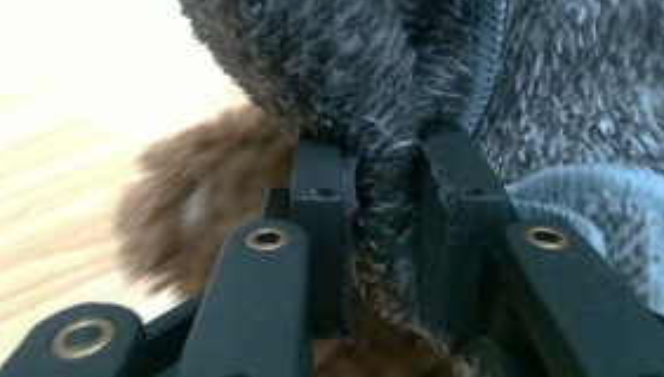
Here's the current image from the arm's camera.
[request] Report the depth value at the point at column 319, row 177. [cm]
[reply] 9.0
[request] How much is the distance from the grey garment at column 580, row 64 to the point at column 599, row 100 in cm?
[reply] 1.1
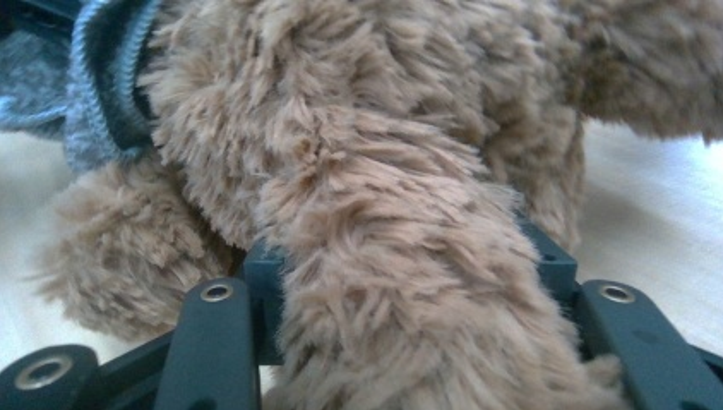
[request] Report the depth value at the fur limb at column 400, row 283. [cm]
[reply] 6.3
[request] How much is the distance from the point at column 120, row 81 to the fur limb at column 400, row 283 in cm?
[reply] 10.1
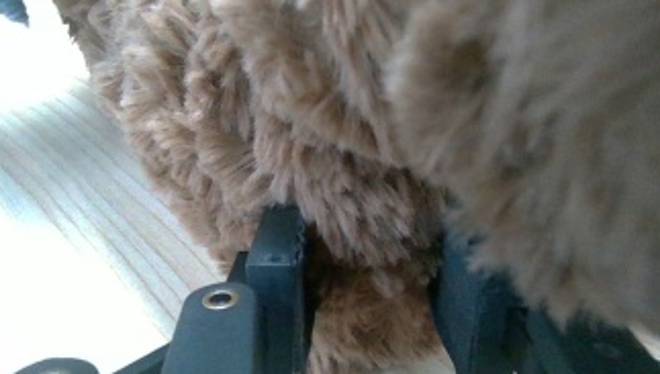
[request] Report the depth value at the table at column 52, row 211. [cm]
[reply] 18.8
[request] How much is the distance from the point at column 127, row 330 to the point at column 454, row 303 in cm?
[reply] 11.1
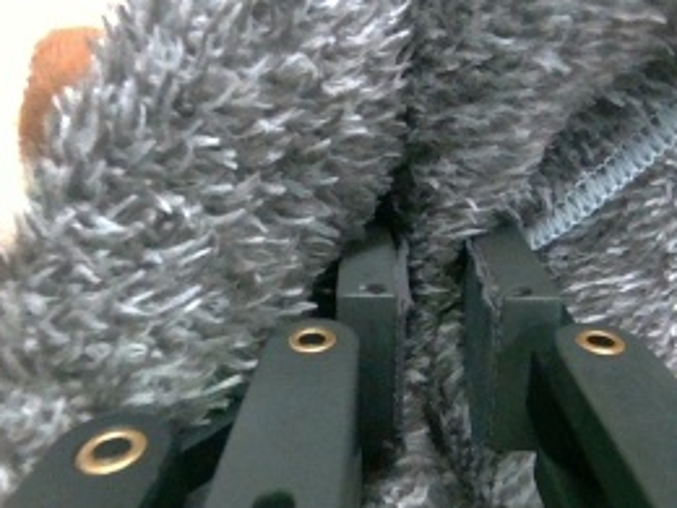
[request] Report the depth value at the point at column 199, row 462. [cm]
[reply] 7.0
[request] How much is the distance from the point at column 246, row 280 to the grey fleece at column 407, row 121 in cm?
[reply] 3.6
